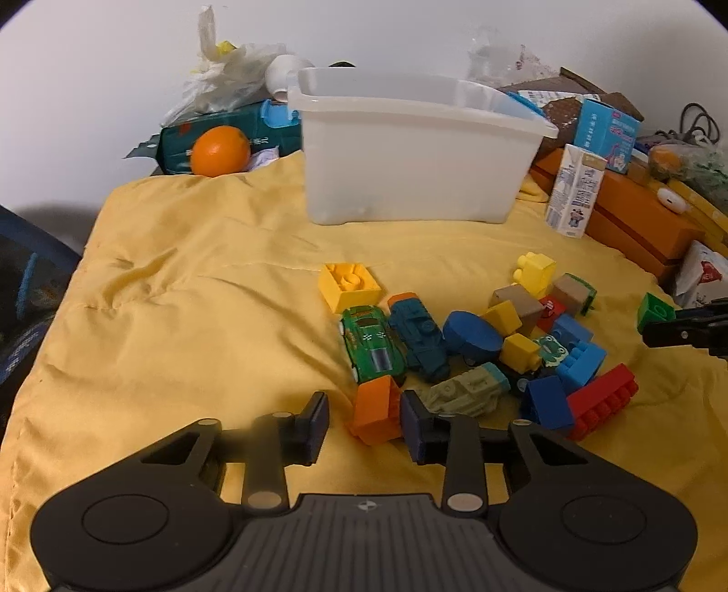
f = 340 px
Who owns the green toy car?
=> The photo can't show who owns the green toy car, so I can't tell.
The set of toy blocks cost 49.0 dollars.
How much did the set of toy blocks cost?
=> The set of toy blocks cost 49.0 dollars.
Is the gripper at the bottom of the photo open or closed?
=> It is open.
Work out whether the spot at (209,68) or the orange block seen at (376,415) is the more distant one. Format: JSON
=> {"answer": "spot at (209,68)"}
Give the 3D distance separating the orange block seen at (376,415) and the yellow cloth seen at (191,283). Use cm. Format: JSON
=> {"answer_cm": 17.6}
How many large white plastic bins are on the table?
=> There is one large white plastic bin.
